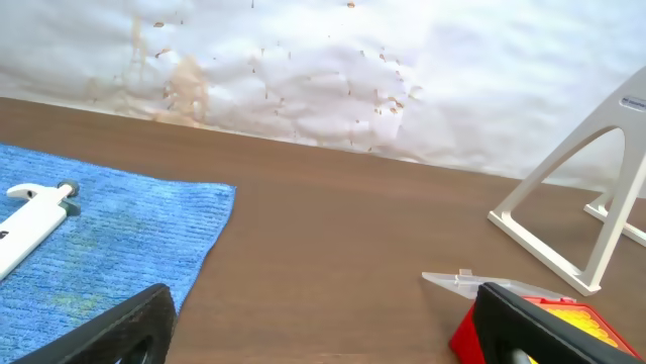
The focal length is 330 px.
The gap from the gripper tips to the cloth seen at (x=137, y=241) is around 28 cm.
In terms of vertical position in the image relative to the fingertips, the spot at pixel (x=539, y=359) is further down.
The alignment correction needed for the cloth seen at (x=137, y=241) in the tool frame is 19 cm left and 12 cm down.
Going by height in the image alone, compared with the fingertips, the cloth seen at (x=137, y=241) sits higher.
